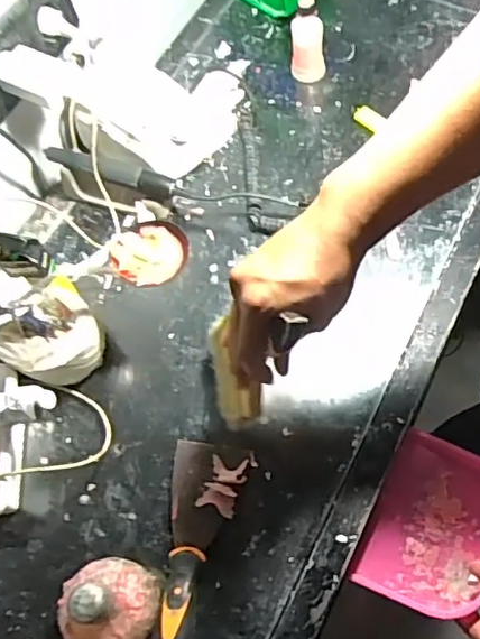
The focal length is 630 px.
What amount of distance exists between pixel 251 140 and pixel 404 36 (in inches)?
10.14

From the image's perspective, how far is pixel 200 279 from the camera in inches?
27.49

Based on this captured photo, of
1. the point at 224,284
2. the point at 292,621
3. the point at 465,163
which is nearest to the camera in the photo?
the point at 465,163

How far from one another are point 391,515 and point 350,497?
2.20 inches

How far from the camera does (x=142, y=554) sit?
584mm

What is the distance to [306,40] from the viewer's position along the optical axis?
0.759m

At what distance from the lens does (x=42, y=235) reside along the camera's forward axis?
2.486ft

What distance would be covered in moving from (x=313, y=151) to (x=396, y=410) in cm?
33.1

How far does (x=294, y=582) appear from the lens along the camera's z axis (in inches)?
21.66

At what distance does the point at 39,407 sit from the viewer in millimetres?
560

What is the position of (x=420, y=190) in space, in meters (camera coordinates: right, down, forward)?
(0.125, -0.089, 0.421)

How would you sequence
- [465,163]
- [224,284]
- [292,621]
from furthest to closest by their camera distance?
1. [224,284]
2. [292,621]
3. [465,163]

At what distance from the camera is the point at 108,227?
75.1 cm

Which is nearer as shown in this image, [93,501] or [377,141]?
[377,141]

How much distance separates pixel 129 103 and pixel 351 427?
439mm

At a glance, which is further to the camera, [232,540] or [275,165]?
[275,165]

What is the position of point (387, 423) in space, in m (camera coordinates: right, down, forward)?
(0.146, 0.102, 0.597)

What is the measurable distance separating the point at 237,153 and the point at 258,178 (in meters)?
0.050

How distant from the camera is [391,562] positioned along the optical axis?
22.88 inches

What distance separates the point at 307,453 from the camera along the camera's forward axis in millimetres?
596

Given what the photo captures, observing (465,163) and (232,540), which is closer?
(465,163)

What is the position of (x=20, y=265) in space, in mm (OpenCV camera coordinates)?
(-197, -49, 622)

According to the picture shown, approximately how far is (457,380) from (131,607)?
889 mm
